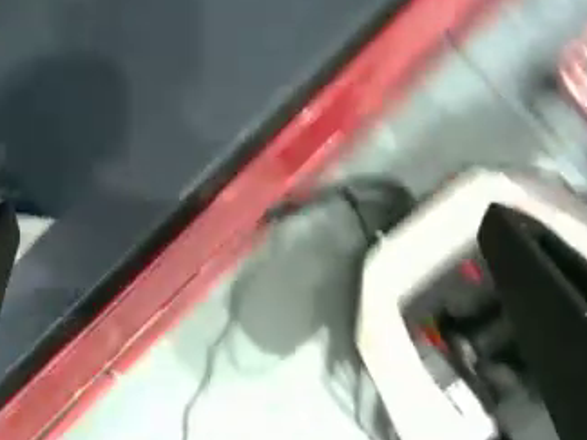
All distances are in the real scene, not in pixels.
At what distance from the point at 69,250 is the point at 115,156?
0.05 meters

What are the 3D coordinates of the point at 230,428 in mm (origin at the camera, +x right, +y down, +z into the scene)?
(-124, 412, 1156)

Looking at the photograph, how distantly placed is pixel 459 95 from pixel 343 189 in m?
0.31

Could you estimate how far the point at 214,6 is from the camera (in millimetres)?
277

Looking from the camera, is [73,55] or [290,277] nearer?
[73,55]

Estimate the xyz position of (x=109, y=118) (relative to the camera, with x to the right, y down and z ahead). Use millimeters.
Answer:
(-85, -47, 270)

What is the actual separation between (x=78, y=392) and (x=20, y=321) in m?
0.05

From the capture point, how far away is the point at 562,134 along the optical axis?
1284mm

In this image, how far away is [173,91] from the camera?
0.891ft

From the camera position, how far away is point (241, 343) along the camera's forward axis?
114.9 cm

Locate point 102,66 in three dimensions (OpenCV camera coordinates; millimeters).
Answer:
(-89, -72, 272)

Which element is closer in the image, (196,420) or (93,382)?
(93,382)

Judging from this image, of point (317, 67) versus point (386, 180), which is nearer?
point (317, 67)

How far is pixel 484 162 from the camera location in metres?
1.26

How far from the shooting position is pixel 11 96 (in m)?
0.27

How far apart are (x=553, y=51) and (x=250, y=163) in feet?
3.88

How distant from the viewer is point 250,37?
0.905 ft

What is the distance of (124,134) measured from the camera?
269 mm

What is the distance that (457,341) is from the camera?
1.06m

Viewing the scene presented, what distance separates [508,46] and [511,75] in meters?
0.06
